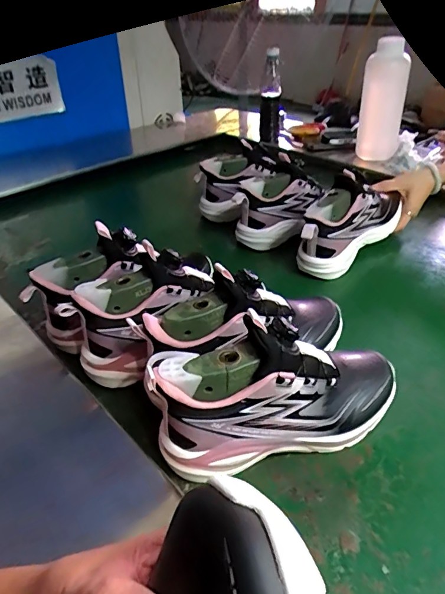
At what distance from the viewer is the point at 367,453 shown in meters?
0.43

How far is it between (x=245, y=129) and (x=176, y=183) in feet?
1.42

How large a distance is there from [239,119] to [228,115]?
94mm

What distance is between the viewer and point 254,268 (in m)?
0.74

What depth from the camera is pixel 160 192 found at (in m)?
1.25

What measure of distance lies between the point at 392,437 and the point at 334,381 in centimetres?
9.0

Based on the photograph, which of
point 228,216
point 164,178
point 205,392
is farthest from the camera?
point 164,178

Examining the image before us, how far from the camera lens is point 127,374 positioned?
0.50 metres

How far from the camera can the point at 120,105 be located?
5.059ft

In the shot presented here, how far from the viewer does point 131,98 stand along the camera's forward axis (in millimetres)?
1157

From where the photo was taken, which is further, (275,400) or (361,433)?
(361,433)

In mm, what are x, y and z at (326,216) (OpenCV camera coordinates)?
(145, -112, 609)

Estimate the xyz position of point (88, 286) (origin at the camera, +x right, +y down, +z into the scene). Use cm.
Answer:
(-14.6, -1.1, 47.4)

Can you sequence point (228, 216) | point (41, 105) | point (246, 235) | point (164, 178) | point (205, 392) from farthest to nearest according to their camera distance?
1. point (164, 178)
2. point (41, 105)
3. point (228, 216)
4. point (246, 235)
5. point (205, 392)

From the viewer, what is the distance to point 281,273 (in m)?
0.71

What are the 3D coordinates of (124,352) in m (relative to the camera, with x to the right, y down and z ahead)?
(-0.110, 0.063, 0.491)

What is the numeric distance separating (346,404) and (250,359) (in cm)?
11.7

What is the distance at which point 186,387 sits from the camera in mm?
367

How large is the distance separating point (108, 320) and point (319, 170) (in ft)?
2.43

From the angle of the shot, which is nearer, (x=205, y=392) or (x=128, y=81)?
(x=205, y=392)

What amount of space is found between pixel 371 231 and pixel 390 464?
15.39 inches

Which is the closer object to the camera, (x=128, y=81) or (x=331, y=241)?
(x=331, y=241)

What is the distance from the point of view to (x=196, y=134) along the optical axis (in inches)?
52.28
